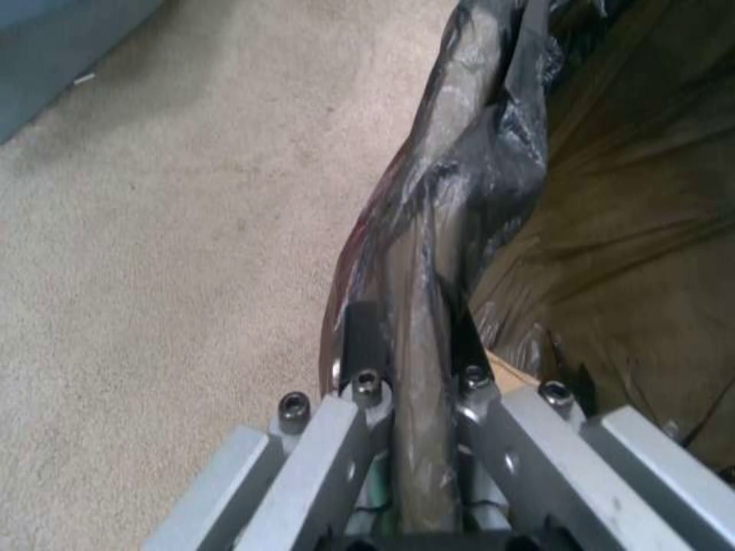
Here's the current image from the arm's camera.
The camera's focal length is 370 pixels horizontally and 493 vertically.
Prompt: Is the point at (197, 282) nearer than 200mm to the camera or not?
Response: no

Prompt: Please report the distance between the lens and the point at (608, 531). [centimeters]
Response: 6.5cm

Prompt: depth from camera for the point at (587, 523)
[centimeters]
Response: 6.9cm

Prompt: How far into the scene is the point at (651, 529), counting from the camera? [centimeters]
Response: 6.4cm

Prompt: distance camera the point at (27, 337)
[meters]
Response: 0.283m

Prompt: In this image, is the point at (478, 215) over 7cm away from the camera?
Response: yes

